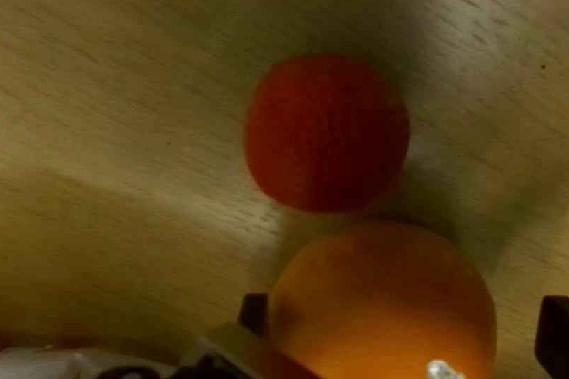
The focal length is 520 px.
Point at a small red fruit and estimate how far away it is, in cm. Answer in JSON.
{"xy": [326, 132], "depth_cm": 12.4}
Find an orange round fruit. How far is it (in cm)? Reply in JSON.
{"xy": [384, 316], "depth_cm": 14.2}
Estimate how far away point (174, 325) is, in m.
0.22
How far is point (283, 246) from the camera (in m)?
0.19
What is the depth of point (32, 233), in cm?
19.4
